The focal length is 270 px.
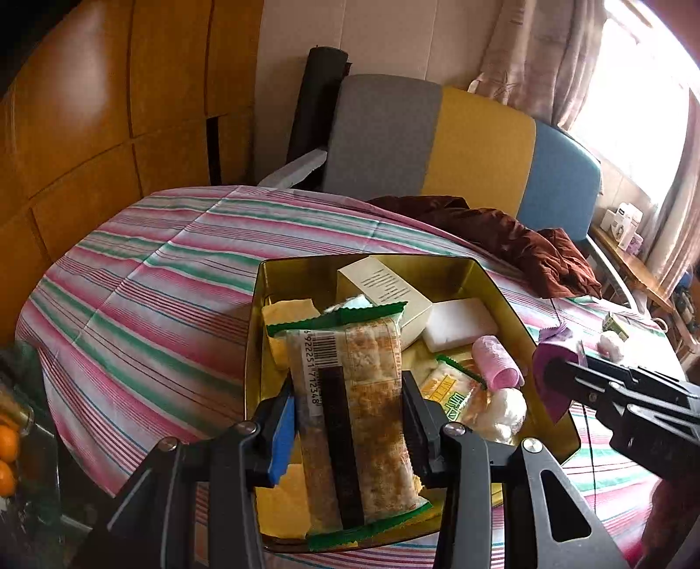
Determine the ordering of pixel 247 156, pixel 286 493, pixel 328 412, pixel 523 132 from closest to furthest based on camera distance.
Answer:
1. pixel 328 412
2. pixel 286 493
3. pixel 523 132
4. pixel 247 156

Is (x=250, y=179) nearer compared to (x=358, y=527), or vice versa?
(x=358, y=527)

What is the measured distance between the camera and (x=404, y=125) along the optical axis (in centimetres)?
77.9

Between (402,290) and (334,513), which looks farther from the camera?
(402,290)

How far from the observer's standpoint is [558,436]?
0.179 m

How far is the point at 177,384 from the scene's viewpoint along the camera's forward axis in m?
0.219

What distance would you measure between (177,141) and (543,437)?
3.899 feet

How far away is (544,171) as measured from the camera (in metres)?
0.706

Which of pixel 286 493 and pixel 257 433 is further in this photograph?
pixel 286 493

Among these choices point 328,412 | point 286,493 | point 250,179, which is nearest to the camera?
point 328,412

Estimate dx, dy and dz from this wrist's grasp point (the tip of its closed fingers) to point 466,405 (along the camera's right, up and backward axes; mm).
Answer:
(104, -53, -80)

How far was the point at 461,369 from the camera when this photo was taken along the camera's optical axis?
9.59 inches

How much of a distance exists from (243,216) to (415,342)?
378 mm

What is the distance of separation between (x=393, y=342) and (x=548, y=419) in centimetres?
22.6

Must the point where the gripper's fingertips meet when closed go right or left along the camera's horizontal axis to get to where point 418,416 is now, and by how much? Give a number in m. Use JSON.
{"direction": "right", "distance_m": 0.025}

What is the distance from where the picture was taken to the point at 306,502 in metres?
0.136

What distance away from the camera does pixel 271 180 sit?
0.637 m

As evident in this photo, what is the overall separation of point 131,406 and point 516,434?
0.390 m

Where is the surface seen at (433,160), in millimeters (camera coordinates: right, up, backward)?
(299, 514, -814)

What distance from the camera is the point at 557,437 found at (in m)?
0.180

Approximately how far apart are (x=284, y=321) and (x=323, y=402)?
0.533 ft

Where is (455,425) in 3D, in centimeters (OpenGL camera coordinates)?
(3.5, -3.9, -7.7)

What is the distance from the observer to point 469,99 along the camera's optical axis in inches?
26.45

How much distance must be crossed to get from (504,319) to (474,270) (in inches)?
3.23

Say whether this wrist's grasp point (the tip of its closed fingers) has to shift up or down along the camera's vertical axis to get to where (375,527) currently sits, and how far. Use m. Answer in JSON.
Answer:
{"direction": "down", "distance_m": 0.056}

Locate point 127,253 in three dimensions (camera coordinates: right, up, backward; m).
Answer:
(-0.397, 0.097, -0.357)

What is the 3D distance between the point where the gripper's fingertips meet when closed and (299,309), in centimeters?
14.3
